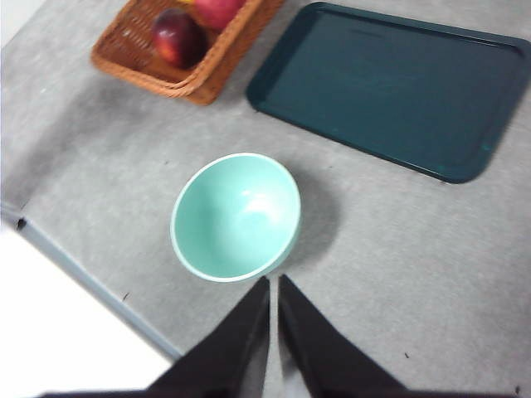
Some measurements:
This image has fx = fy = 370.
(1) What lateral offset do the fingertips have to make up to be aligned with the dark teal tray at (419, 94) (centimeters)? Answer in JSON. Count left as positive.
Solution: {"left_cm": -14.6}
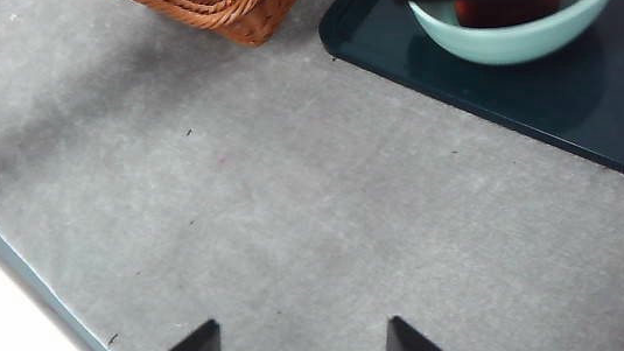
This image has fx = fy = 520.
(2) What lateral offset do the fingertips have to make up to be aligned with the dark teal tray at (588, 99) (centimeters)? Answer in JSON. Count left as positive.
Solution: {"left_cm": -16.2}
